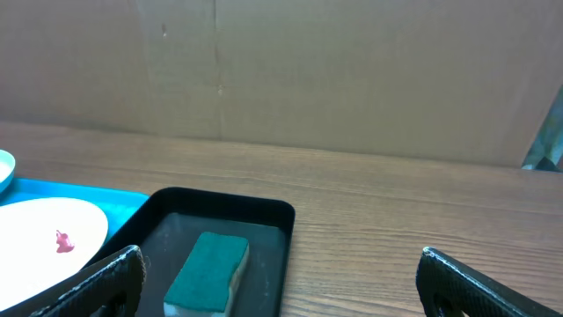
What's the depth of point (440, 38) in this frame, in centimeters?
The camera is 48.7 centimetres from point (440, 38).
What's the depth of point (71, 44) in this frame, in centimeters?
The camera is 57.3 centimetres from point (71, 44).
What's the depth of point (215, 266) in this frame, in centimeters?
The camera is 28.3 centimetres from point (215, 266).
